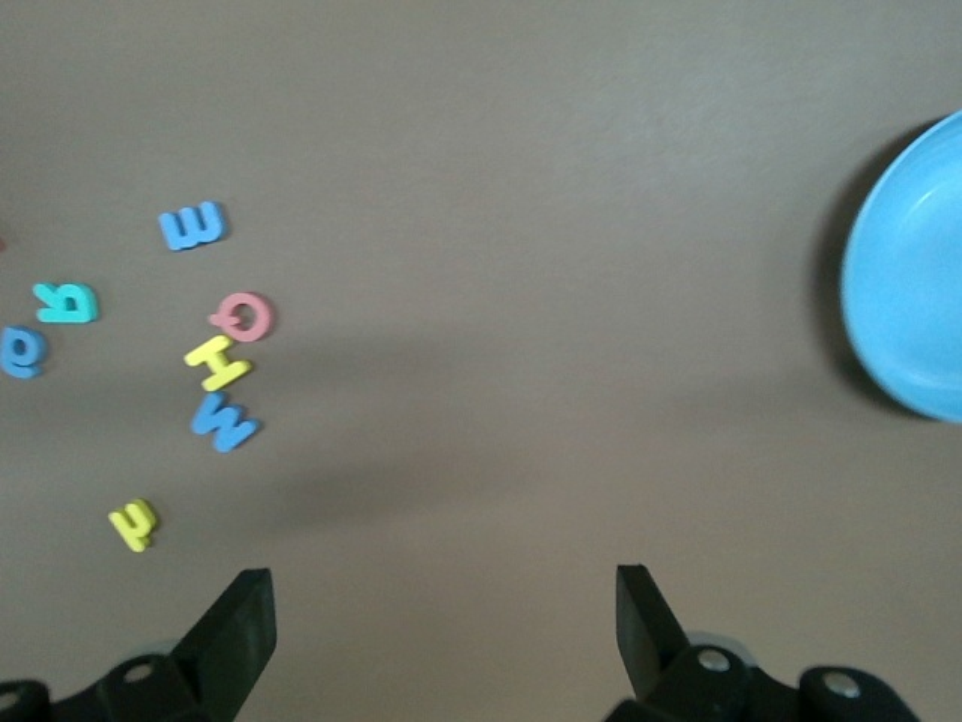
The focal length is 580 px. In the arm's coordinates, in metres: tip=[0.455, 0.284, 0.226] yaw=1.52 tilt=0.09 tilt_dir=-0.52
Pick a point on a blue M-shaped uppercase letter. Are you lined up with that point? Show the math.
Blue M-shaped uppercase letter: pixel (191, 226)
Spot straight below the gripper: (479, 383)
Error right in the image ≈ -0.180 m
Error up in the image ≈ 0.106 m
Image right, in the arm's axes = (cos(yaw), sin(yaw)) = (cos(1.52), sin(1.52)) = (0.051, 0.999)
Image up, in the arm's axes = (-sin(yaw), cos(yaw)) = (-0.999, 0.051)
Move = error right × image right + error up × image up = -0.180 × (0.051, 0.999) + 0.106 × (-0.999, 0.051) = (-0.115, -0.174) m
Goal = tip + move = (0.455, 0.284) + (-0.115, -0.174) = (0.340, 0.110) m
Length of the move = √((-0.115)² + (-0.174)²) = 0.209 m
Lined up (within 0.02 m)? 0.209 ≥ 0.02, so no
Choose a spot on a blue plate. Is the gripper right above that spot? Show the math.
Blue plate: pixel (904, 254)
Spot straight below the gripper: (479, 383)
Error right in the image ≈ 0.268 m
Error up in the image ≈ 0.083 m
Image right, in the arm's axes = (cos(yaw), sin(yaw)) = (cos(1.52), sin(1.52)) = (0.051, 0.999)
Image up, in the arm's axes = (-sin(yaw), cos(yaw)) = (-0.999, 0.051)
Move = error right × image right + error up × image up = 0.268 × (0.051, 0.999) + 0.083 × (-0.999, 0.051) = (-0.069, 0.272) m
Goal = tip + move = (0.455, 0.284) + (-0.069, 0.272) = (0.386, 0.556) m
Length of the move = √((-0.069)² + 0.272²) = 0.281 m
Lined up (within 0.02 m)? 0.281 ≥ 0.02, so no
